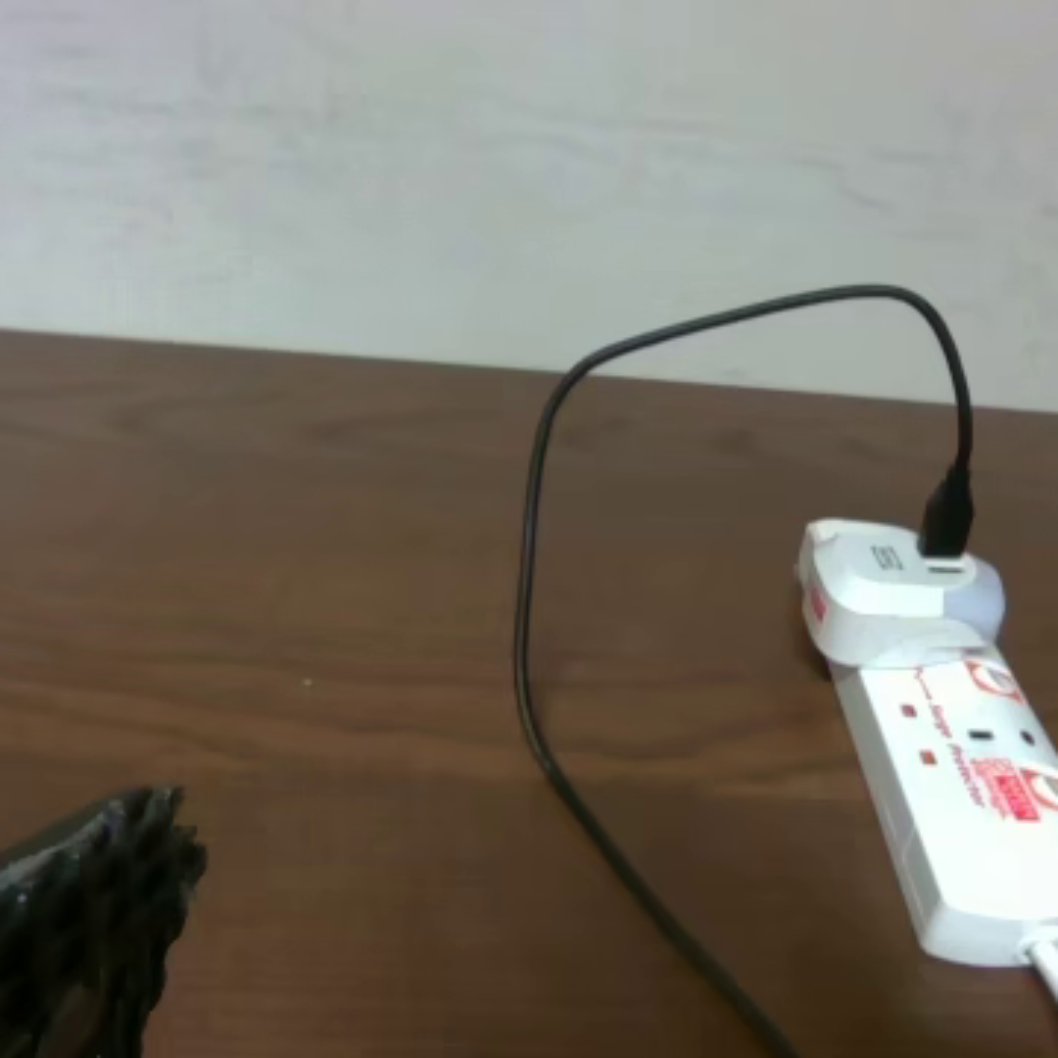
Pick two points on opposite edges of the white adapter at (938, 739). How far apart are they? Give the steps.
Real span ≈ 6.0 cm
Edge pixels: (861, 768), (1027, 708)
Span in the image = sqrt((1027 - 861)^2 + (768 - 708)^2) = 177 px
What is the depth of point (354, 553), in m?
0.428
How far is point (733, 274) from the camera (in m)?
0.585
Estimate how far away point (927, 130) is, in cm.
54.8
